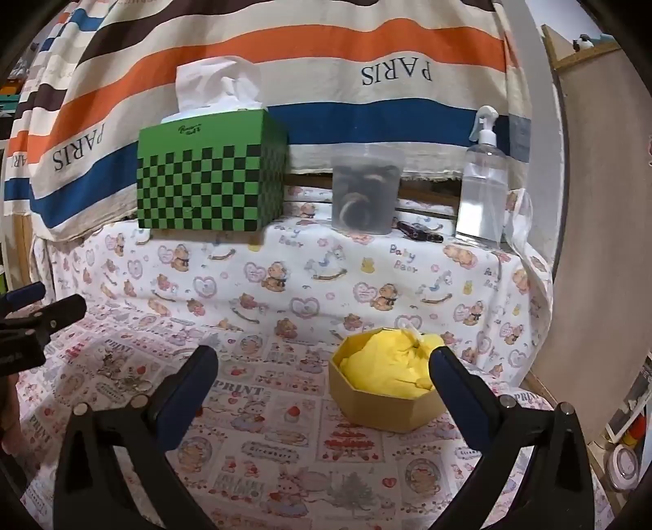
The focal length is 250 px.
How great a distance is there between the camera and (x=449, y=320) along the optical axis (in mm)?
287

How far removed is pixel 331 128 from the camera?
320 mm

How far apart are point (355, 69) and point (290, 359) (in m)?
0.418

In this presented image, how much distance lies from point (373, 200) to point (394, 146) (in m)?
0.109

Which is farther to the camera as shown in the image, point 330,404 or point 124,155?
point 124,155

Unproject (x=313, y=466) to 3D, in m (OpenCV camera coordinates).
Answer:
(-0.008, 0.142, 0.146)

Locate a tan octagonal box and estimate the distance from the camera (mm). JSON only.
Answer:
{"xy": [383, 398], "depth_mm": 172}

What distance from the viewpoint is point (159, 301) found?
1.044ft

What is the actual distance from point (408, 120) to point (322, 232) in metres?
0.202

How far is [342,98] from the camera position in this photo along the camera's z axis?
300 mm

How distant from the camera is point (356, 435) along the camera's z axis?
0.586 ft

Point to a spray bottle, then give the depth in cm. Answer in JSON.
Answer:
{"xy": [483, 184], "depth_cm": 27.9}

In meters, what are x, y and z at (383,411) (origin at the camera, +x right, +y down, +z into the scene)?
(0.047, 0.109, 0.175)

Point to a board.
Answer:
[599,204]

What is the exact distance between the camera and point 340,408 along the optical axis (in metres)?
0.210

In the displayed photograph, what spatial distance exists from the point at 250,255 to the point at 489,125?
369 mm

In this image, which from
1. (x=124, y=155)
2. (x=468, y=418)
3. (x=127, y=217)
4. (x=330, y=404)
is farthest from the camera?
(x=127, y=217)

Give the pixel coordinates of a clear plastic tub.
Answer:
(365, 192)

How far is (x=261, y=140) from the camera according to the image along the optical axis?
0.719 feet

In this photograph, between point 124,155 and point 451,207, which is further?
point 451,207

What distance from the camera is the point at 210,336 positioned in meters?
0.295
